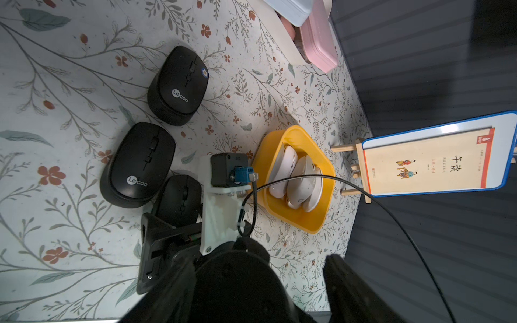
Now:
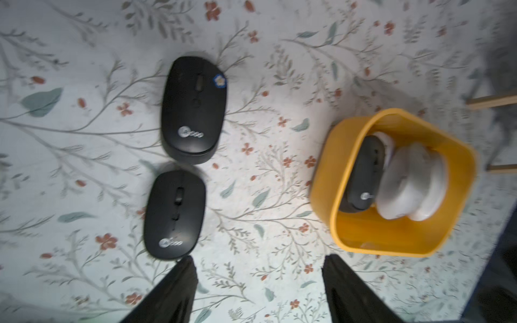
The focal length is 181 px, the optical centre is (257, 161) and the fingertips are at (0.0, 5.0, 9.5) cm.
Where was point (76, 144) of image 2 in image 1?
[61, 69]
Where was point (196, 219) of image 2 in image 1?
[164, 169]
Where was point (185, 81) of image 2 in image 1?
[183, 61]
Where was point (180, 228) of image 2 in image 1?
[149, 171]
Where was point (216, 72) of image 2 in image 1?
[203, 67]
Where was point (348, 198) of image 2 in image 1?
[272, 185]
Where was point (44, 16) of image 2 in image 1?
out of view
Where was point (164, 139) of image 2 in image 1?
[157, 93]
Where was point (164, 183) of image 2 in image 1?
[142, 129]
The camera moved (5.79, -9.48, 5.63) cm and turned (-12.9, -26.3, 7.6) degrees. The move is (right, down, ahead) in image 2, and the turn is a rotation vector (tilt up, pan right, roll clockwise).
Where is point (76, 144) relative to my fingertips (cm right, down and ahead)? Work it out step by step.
Match in image 1: (61, 69)
Lens distortion: small
Without the rotation = (61, 69) rotated by (12.9, 26.3, -7.6) degrees = (167, 68)
Disparity in x = 167 - 76 = 91 px
Pixels from centre = 167 - 257 = -90 px
Depth = (focal length × move right - pixels from centre × move ahead) / disparity = (181 × 5.79 - (-90) × 5.63) / 91 = (1047.99 - (-506.7)) / 91 = 1554.69 / 91 = 17.1 cm
Right of the camera = (x - centre x) × depth / focal length = (76 - 257) × 17.1 / 181 = -17.1 cm
Down from the camera = (y - centre y) × depth / focal length = (144 - 161) × 17.1 / 181 = -1.6 cm
Offset = (right, down, depth) - fingertips = (-17.1, -1.6, 17.1) - (0.0, 5.0, 9.5) = (-17.1, -6.6, 7.6) cm
Between the fingers? no
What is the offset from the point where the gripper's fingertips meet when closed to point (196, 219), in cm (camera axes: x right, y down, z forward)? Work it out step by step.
Match in image 1: (164, 169)
Lens distortion: small
Without the rotation = (164, 169) rotated by (12.9, 26.3, -7.6) degrees = (253, 135)
Disparity in y = 135 - 219 = -84 px
Pixels from centre = 135 - 161 = -26 px
Depth = (focal length × move down - pixels from centre × move ahead) / disparity = (181 × (-9.48) - (-26) × 5.63) / (-84) = (-1715.88 - (-146.38)) / (-84) = -1569.5 / (-84) = 18.7 cm
Right of the camera ≈ -6.3 cm
Down from the camera ≈ 5.6 cm
Offset = (right, down, depth) - fingertips = (-6.3, 5.6, 18.7) - (0.0, 5.0, 9.5) = (-6.3, 0.6, 9.2) cm
Between the fingers? no
